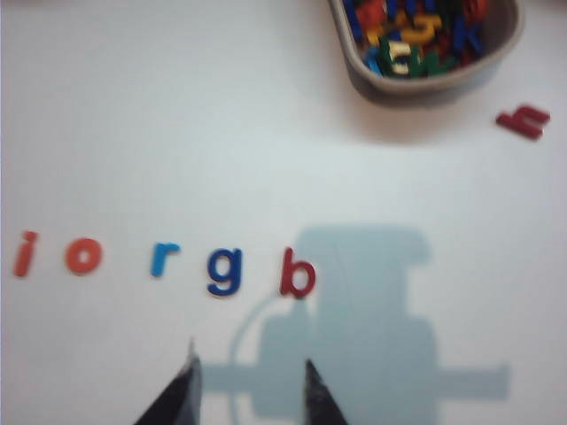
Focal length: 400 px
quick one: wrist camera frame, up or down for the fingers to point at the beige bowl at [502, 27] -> Up
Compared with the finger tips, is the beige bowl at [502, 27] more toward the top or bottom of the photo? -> Top
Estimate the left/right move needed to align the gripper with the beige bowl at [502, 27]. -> Right 0.147 m
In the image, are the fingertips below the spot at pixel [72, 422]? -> No
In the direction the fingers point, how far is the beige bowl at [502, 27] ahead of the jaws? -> About 0.235 m
